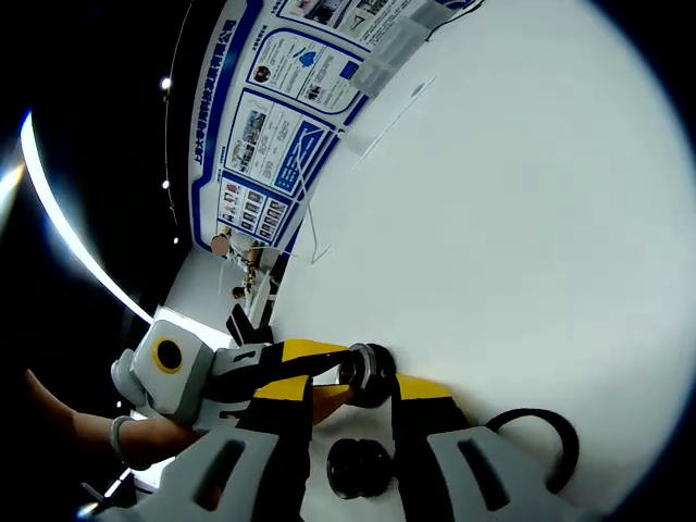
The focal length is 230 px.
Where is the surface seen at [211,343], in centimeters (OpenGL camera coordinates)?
(-266.7, -140.5, -361.8)

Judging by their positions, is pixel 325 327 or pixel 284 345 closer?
pixel 284 345

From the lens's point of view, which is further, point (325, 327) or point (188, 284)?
point (188, 284)

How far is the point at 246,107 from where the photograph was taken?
1.719 metres

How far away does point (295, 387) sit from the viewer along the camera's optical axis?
0.291 feet

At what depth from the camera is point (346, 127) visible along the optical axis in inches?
76.16

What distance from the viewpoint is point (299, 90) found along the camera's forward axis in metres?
1.591

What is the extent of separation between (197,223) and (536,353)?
175.55 inches

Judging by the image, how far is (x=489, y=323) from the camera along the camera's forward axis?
0.285 ft

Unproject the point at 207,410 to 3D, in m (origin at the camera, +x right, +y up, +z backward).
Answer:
(-0.108, -0.105, -0.122)

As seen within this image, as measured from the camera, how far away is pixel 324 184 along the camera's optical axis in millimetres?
820

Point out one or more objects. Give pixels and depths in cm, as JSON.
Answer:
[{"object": "wheel", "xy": [370, 375], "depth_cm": 12.0}]

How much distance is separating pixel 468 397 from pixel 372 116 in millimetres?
732

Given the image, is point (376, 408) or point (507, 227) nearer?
point (507, 227)

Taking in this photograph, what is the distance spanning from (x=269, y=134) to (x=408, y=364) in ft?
8.404

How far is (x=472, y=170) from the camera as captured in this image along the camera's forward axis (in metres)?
0.133

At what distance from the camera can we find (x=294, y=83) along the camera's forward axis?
4.998ft

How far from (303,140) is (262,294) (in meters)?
1.593
